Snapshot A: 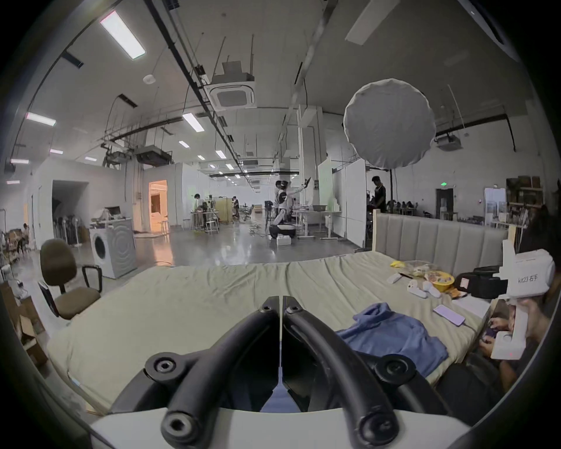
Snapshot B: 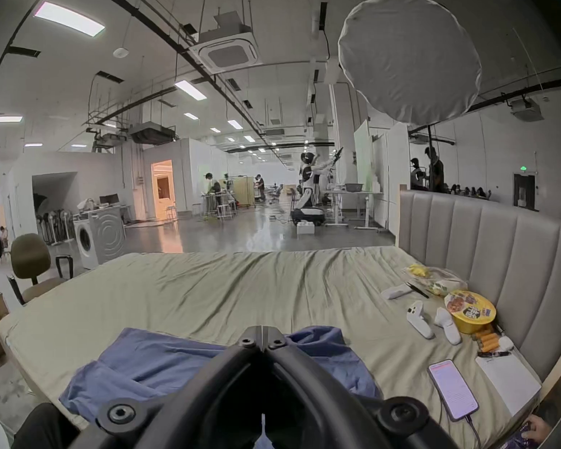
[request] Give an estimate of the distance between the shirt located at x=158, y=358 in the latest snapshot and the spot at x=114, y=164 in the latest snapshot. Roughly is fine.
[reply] roughly 8.40 m
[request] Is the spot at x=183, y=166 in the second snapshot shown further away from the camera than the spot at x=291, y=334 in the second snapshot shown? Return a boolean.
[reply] true
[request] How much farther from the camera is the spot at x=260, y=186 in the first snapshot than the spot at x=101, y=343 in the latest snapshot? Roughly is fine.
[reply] 6.83 m
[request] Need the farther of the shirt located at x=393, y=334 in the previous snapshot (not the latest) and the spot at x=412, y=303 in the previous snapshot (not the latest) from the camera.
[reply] the spot at x=412, y=303 in the previous snapshot (not the latest)
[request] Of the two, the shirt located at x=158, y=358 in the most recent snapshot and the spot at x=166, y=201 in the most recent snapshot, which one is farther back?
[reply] the spot at x=166, y=201 in the most recent snapshot
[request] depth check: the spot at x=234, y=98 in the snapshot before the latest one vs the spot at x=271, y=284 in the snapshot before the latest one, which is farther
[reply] the spot at x=234, y=98 in the snapshot before the latest one
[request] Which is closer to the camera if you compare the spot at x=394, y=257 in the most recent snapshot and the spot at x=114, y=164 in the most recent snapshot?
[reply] the spot at x=394, y=257 in the most recent snapshot
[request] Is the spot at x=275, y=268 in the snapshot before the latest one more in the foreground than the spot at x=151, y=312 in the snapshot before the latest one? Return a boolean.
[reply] false
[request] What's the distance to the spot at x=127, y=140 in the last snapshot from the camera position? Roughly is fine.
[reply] roughly 5.78 m
